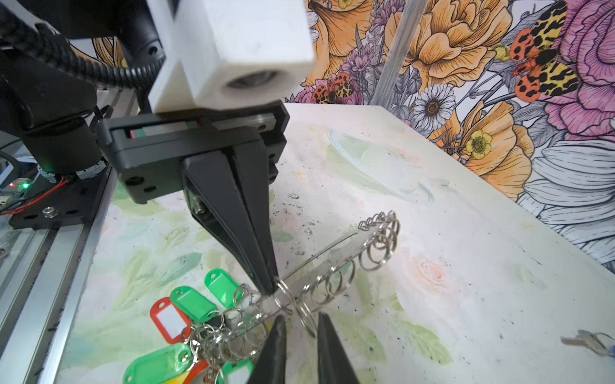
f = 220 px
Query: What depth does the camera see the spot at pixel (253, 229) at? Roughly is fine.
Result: Roughly 12 centimetres from the viewpoint.
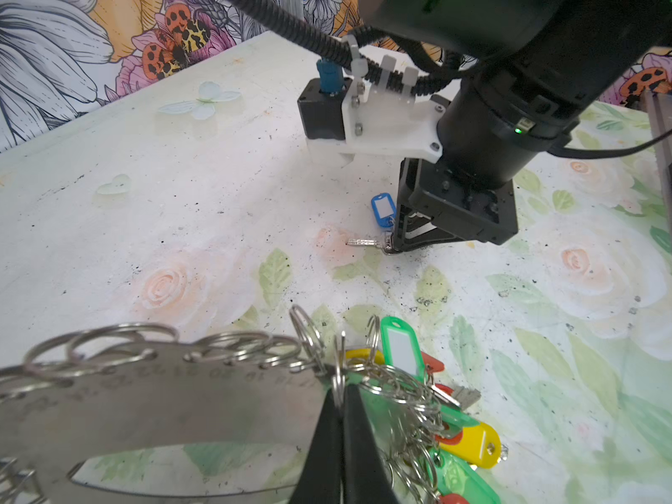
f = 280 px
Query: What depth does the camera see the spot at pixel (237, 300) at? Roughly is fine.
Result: Roughly 24 centimetres from the viewpoint.
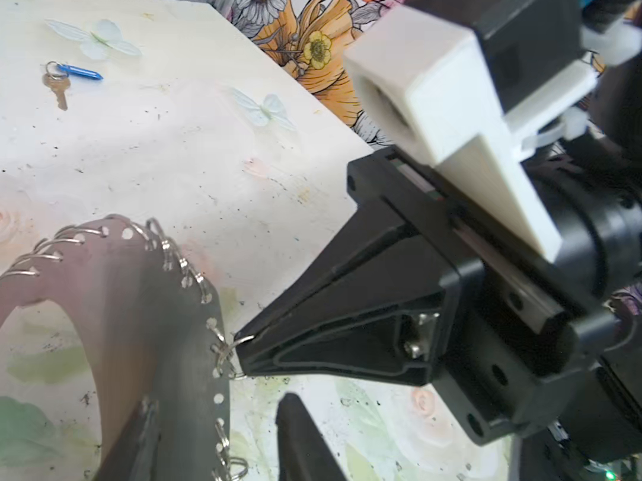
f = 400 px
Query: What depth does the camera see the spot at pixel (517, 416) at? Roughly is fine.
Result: Roughly 16 centimetres from the viewpoint.
